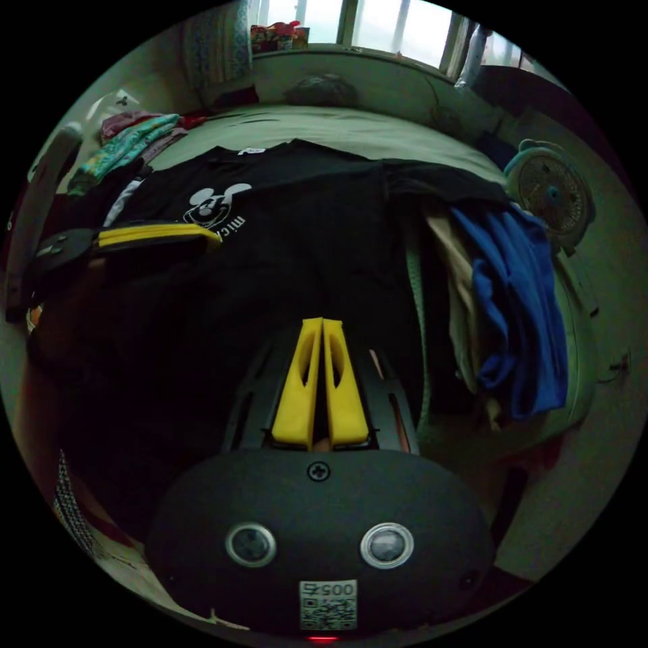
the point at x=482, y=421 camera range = 113 mm.
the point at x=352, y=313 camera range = 175 mm.
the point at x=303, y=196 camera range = 219 mm.
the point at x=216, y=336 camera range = 161 mm.
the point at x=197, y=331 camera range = 161 mm.
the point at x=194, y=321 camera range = 165 mm.
